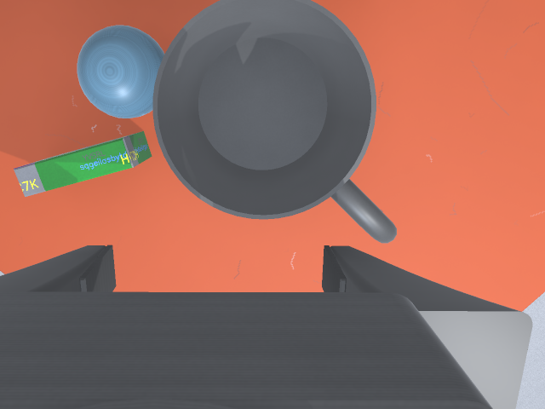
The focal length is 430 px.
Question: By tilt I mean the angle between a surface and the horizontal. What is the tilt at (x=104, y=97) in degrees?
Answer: 36 deg.

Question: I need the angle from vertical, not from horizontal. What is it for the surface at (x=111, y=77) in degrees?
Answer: 82 deg.

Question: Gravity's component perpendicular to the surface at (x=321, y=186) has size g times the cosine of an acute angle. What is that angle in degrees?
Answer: 86 deg.

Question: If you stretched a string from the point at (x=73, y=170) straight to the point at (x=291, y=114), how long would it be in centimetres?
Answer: 10 centimeters.

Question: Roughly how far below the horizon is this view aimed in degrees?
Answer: 75 deg.

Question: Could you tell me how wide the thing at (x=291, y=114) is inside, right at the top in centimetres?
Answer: 7 centimeters.

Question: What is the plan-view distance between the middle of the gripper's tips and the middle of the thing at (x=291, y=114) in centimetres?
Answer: 6 centimeters.

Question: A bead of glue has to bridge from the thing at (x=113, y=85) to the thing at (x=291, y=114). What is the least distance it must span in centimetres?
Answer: 1 centimeter.

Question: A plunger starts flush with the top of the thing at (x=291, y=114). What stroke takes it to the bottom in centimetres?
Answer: 6 centimeters.

